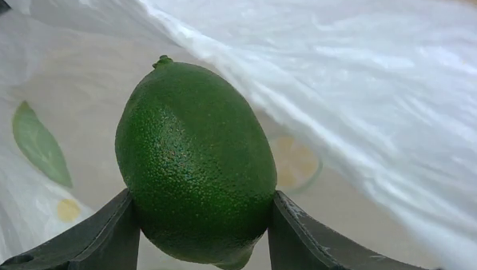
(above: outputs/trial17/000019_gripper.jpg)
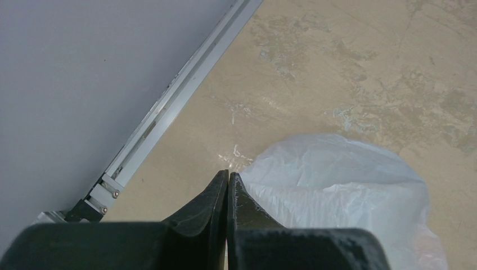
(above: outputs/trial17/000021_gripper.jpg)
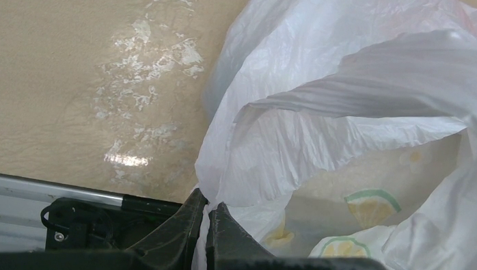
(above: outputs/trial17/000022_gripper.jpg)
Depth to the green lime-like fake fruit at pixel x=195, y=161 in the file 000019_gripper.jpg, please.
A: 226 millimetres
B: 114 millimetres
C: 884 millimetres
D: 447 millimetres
B
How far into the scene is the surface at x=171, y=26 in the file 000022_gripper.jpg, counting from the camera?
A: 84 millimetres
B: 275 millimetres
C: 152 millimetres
B
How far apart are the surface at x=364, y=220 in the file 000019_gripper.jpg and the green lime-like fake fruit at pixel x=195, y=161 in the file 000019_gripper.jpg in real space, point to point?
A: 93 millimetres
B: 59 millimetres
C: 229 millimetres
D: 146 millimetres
C
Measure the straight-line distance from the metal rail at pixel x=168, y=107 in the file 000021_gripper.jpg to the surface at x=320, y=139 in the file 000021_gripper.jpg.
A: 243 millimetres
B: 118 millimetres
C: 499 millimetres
A
